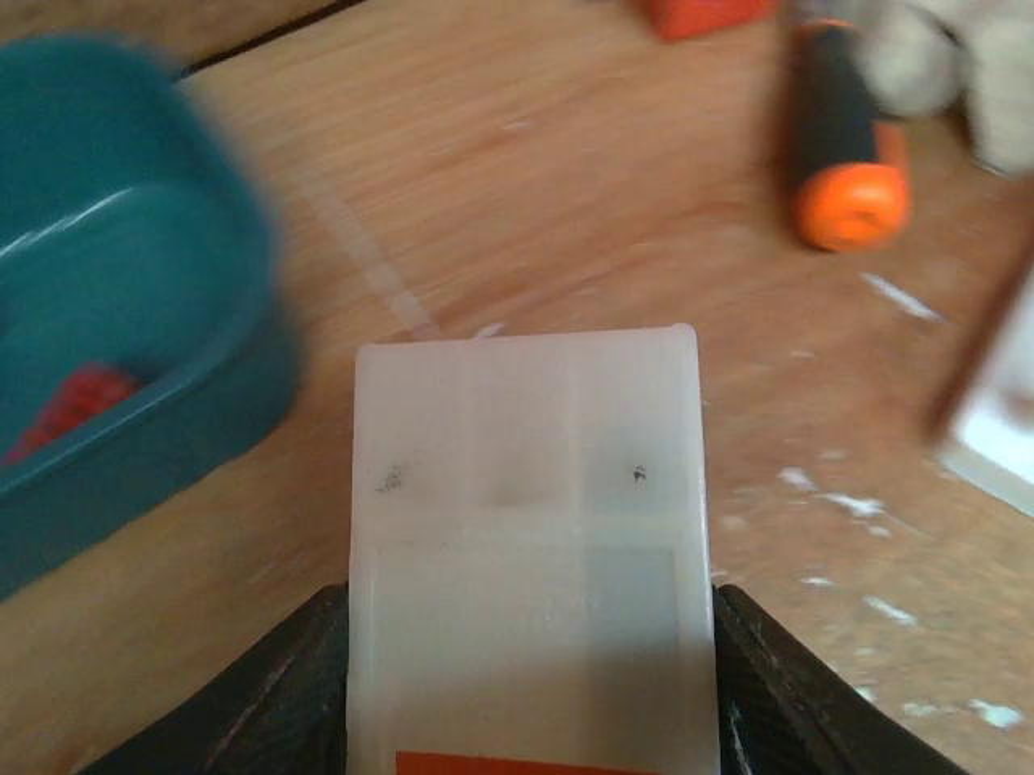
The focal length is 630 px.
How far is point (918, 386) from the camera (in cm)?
22.2
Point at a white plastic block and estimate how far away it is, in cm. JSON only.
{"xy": [530, 533], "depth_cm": 8.4}
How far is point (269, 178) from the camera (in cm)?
27.3
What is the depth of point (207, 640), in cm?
18.7
